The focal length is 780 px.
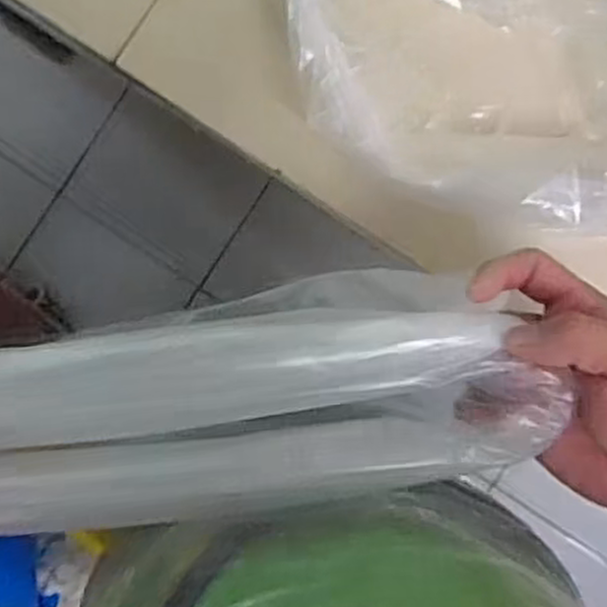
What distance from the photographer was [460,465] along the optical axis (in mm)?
361

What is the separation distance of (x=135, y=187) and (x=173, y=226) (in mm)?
92

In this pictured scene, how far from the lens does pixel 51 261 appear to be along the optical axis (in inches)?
53.83

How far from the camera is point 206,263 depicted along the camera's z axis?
1345 mm

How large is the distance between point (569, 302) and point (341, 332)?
118 millimetres

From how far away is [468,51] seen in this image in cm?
53.3

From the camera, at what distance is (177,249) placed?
1.35m

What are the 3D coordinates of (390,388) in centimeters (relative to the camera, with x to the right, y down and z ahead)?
(4.2, 4.0, 36.9)

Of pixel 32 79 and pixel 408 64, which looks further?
pixel 32 79

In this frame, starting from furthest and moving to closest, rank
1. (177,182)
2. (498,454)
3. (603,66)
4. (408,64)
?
(177,182)
(408,64)
(603,66)
(498,454)

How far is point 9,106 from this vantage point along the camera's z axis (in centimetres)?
135.4

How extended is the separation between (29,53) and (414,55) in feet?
3.22

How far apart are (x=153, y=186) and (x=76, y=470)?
3.313ft

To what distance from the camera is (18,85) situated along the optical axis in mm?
1347

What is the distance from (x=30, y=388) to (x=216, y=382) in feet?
0.28

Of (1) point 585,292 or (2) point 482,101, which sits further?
(2) point 482,101

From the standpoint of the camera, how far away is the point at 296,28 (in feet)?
1.59

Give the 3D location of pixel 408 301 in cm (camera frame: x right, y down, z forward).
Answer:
(5.6, -0.1, 41.1)

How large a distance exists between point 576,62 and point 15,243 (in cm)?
109.1

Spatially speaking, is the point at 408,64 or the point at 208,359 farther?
the point at 408,64

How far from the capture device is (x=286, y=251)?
1.31 m

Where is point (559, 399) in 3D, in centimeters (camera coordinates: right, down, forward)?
(12.2, 4.6, 36.6)

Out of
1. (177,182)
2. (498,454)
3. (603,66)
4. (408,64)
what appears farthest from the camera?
(177,182)
